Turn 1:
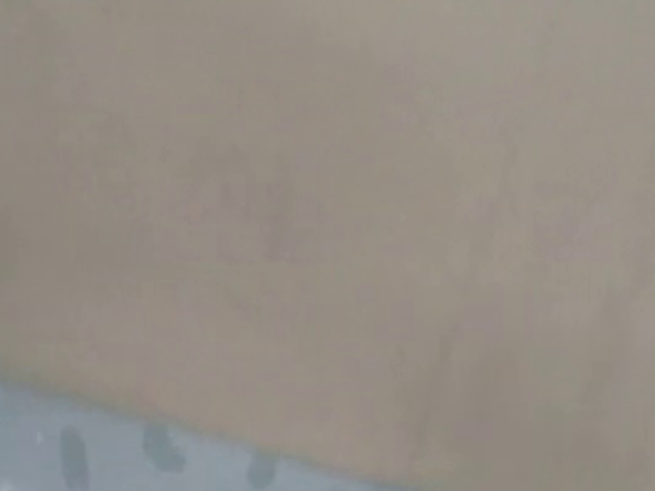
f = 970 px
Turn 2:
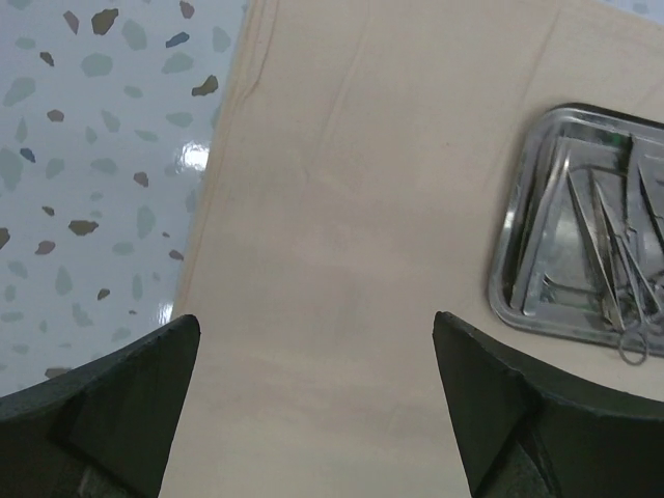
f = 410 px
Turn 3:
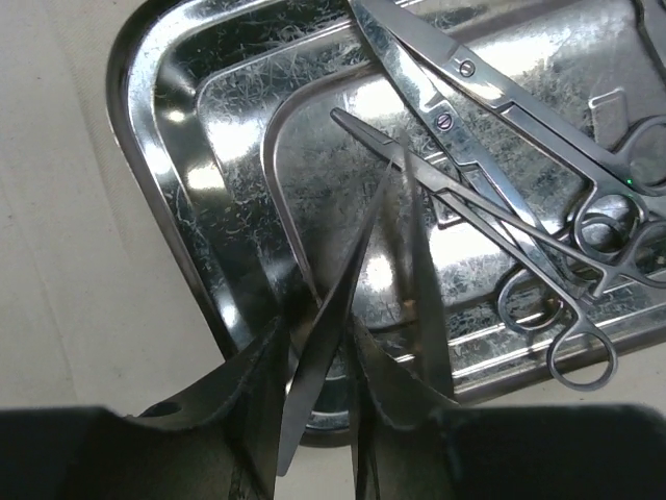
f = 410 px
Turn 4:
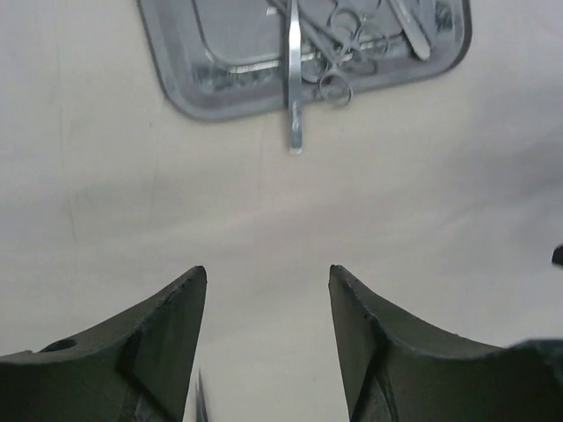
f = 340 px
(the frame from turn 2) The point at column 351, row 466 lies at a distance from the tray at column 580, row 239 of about 24 cm.
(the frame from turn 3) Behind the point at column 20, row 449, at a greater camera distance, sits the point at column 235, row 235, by 11 cm.
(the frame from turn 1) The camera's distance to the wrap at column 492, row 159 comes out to 30 cm.
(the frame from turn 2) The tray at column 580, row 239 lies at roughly 30 cm from the camera.
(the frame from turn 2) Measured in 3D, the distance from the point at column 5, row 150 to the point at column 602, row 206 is 41 cm.
